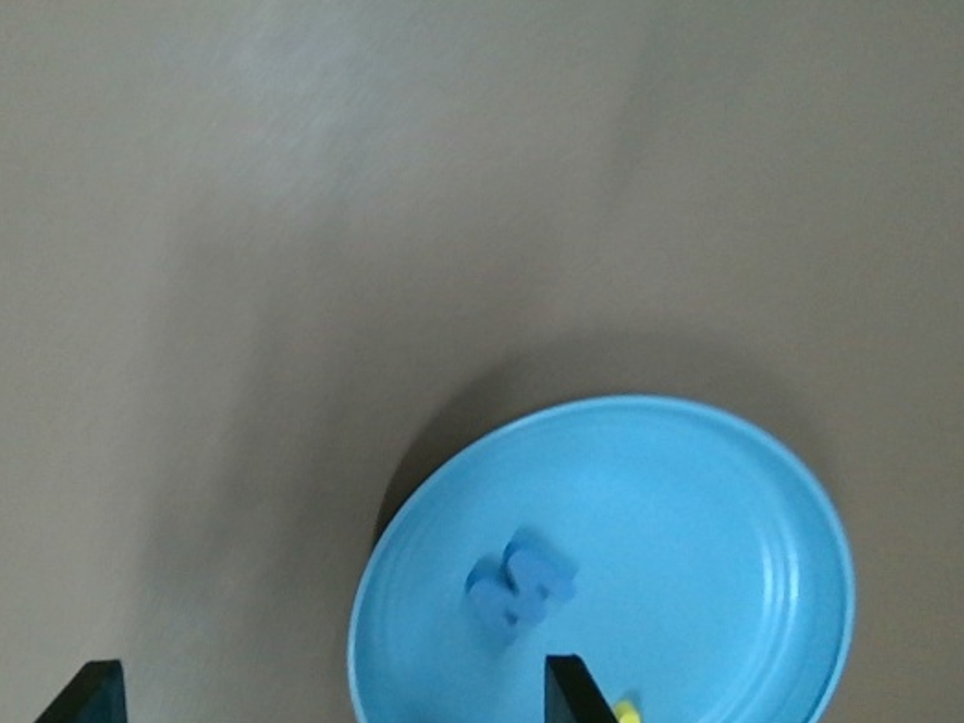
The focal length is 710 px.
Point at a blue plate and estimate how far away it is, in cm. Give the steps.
Pixel: (698, 539)
Endpoints: (350, 666), (848, 557)
Span in pixels = sqrt((848 - 350)^2 + (666 - 557)^2) = 510 px
Actual span: about 19.3 cm
Distance from the camera = focal length * actual span / span in pixels = 710 * 19.3 / 510 = 26.9 cm
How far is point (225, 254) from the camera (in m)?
0.252
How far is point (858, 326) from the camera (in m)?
0.273
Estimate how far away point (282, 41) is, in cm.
23.6
